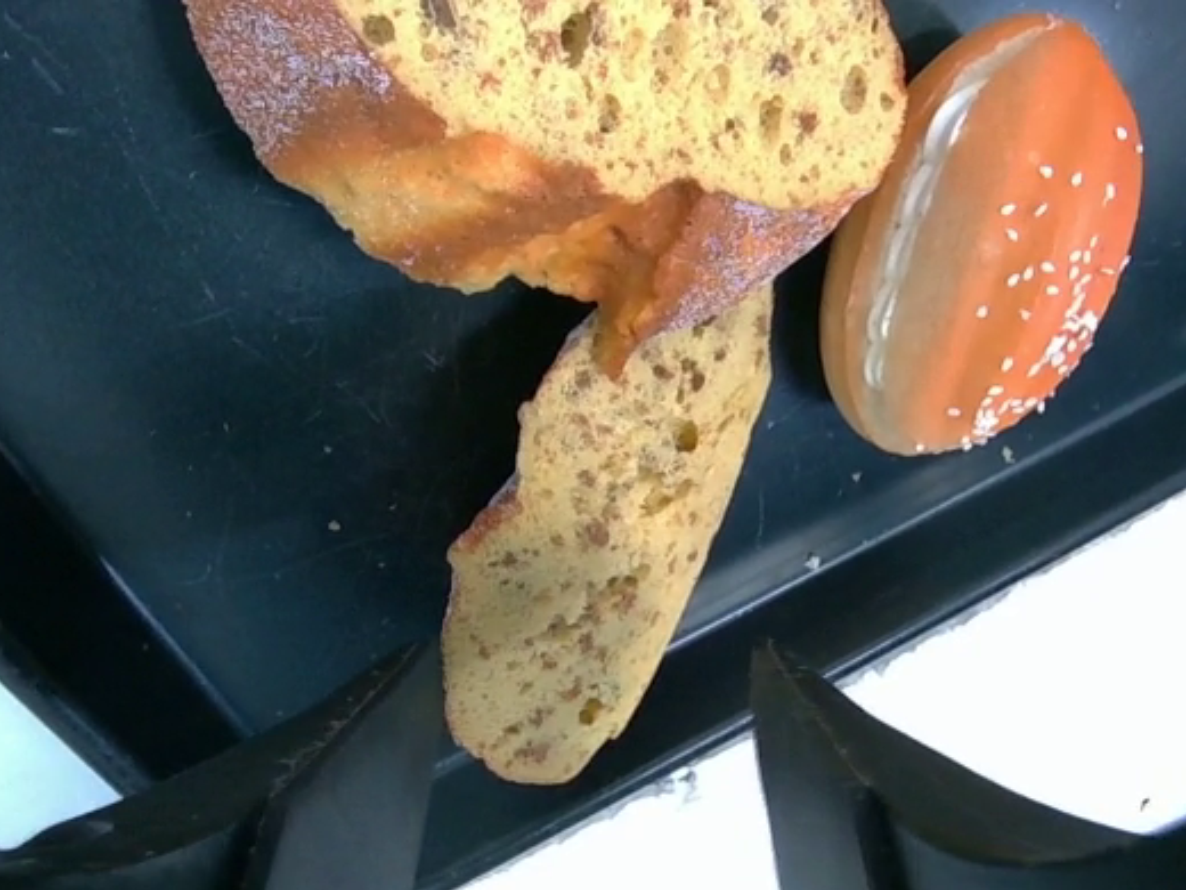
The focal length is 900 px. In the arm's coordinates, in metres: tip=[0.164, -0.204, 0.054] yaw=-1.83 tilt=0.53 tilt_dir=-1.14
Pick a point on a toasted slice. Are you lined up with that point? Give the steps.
Toasted slice: pixel (637, 158)
Going straight down, the gripper lands at: (561, 612)
Error right in the image ≈ 0.012 m
Error up in the image ≈ 0.077 m
Image right, in the arm's axes = (cos(yaw), sin(yaw)) = (cos(-1.83), sin(-1.83)) = (-0.256, -0.967)
Image up, in the arm's axes = (-sin(yaw), cos(yaw)) = (0.967, -0.256)
Move = error right · image right + error up · image up = 0.012 · (-0.256, -0.967) + 0.077 · (0.967, -0.256) = (0.071, -0.031) m
New position = tip + move = (0.164, -0.204) + (0.071, -0.031) = (0.235, -0.235) m
Distance to move = √(0.071² + (-0.031)²) = 0.077 m
Lined up (within 0.02 m)? 0.077 ≥ 0.02, so no
